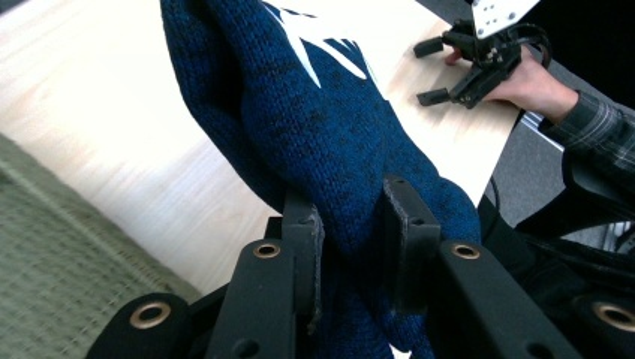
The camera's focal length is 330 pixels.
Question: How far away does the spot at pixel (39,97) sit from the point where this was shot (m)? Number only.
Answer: 0.356

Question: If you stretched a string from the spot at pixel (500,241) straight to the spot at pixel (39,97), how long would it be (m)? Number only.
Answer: 0.649

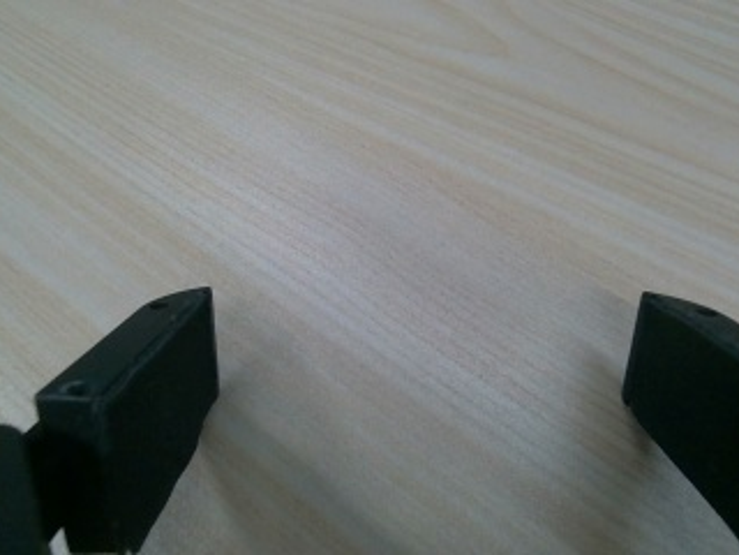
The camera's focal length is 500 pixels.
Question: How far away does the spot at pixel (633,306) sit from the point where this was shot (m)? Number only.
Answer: 0.112

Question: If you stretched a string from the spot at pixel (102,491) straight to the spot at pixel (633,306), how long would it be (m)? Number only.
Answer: 0.107

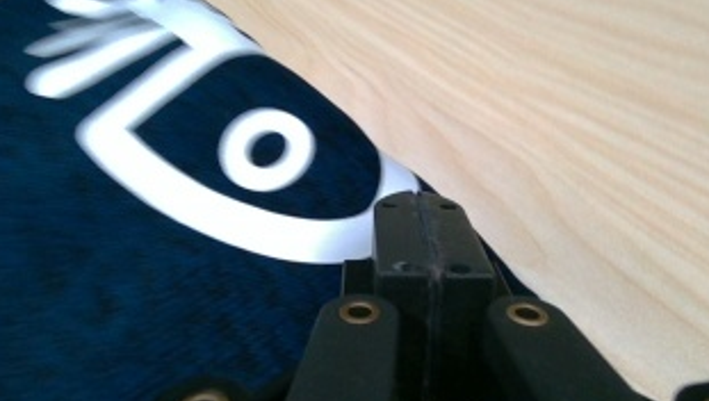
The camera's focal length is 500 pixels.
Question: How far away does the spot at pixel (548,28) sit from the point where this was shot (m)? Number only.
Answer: 0.207

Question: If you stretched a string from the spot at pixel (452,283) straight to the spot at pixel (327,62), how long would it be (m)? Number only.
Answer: 0.148

